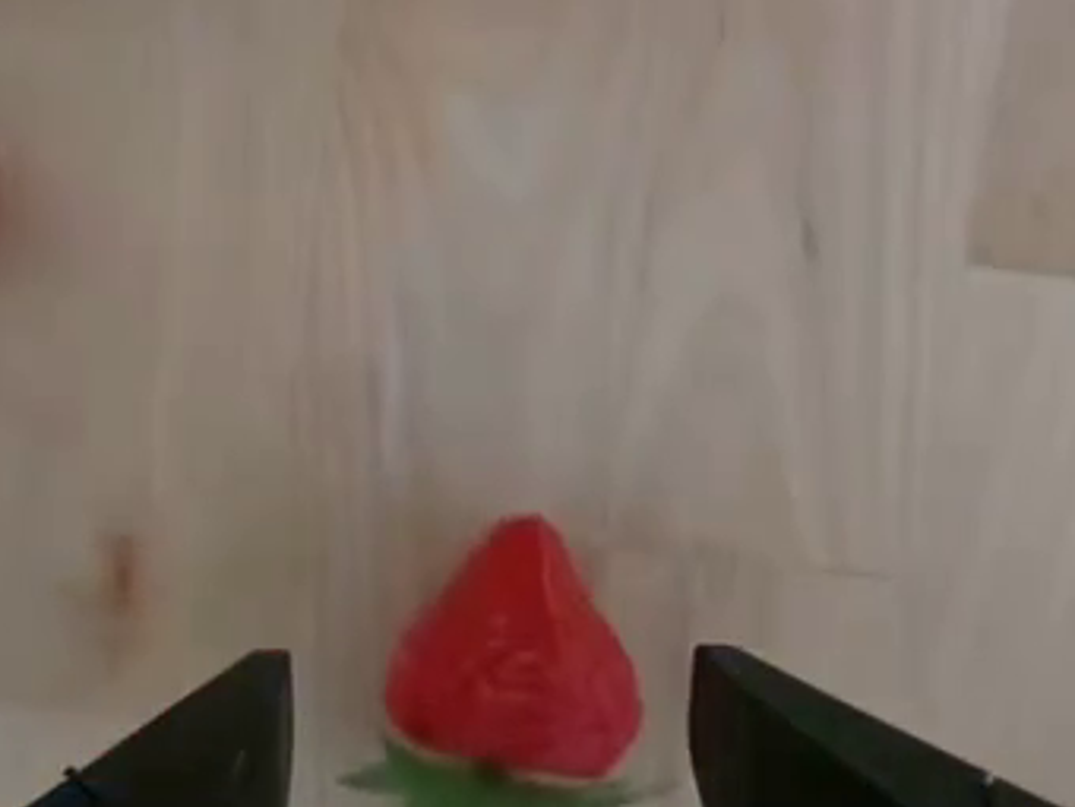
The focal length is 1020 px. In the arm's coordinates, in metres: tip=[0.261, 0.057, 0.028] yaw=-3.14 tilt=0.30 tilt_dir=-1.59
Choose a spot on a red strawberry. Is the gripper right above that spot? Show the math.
Red strawberry: pixel (513, 653)
Going straight down, the gripper lands at: (480, 668)
Gap right in the image ≈ 0.004 m
Gap up in the image ≈ 0.002 m
Image right, in the arm's axes = (cos(yaw), sin(yaw)) = (cos(-3.14), sin(-3.14)) = (-1.000, -0.002)
Image up, in the arm's axes = (-sin(yaw), cos(yaw)) = (0.002, -1.000)
Move = gap right × image right + gap up × image up = 0.004 × (-1.000, -0.002) + 0.002 × (0.002, -1.000) = (-0.004, -0.002) m
Goal = tip + move = (0.261, 0.057) + (-0.004, -0.002) = (0.257, 0.055) m
Length of the move = √((-0.004)² + (-0.002)²) = 0.004 m
Lined up (within 0.02 m)? 0.004 < 0.02, so yes
